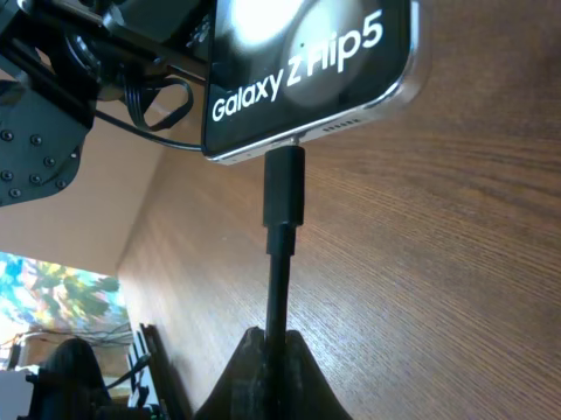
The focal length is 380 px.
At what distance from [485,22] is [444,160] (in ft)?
0.334

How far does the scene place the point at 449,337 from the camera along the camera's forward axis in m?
0.214

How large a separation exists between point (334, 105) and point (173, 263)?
1.853ft

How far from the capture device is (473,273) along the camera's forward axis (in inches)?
8.39

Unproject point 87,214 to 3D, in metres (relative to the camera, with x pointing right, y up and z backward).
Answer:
(-0.429, -0.009, -0.837)

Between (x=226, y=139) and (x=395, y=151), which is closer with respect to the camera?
(x=226, y=139)

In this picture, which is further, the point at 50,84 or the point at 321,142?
the point at 321,142

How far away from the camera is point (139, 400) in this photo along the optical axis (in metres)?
0.461

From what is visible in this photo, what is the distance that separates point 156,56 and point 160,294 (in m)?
0.499

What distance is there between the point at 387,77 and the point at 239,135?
4.5 centimetres

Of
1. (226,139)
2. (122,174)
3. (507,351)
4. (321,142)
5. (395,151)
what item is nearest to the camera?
(226,139)

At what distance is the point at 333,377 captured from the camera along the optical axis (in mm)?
272

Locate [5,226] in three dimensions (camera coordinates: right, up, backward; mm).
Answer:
(-560, -34, -764)

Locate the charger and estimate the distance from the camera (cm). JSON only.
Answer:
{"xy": [283, 191], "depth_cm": 9.2}

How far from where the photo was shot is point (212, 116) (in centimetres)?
11.6

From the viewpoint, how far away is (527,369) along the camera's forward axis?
0.179 metres

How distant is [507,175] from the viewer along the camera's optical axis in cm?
21.4

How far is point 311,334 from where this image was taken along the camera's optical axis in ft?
0.999
